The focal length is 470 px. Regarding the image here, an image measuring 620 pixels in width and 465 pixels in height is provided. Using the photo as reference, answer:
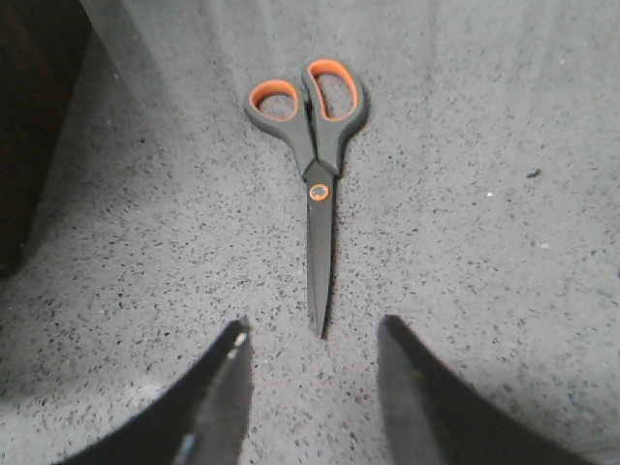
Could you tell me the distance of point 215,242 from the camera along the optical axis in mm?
265

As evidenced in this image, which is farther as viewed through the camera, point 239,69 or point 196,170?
point 239,69

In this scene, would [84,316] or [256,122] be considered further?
[256,122]

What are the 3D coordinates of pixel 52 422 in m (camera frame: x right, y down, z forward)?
(-0.119, 0.091, 0.218)

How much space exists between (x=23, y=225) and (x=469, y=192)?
257 mm

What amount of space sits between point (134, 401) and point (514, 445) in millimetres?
195

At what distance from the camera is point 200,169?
0.987ft

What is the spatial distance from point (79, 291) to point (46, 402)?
5.8 centimetres

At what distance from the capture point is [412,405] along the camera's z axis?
0.085m

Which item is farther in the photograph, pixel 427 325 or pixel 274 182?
pixel 274 182

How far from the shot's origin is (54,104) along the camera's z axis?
1.096 ft

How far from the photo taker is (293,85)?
0.320 meters

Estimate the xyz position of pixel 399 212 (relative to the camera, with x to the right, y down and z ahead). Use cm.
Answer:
(4.7, -0.5, 26.0)

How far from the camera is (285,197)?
0.278 metres

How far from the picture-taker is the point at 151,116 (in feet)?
1.104

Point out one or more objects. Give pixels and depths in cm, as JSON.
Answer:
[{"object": "grey speckled counter", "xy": [484, 242], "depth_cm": 24.2}, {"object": "scissors", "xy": [312, 145], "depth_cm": 28.7}]

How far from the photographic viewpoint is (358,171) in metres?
0.282

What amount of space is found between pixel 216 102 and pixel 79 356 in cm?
18.8
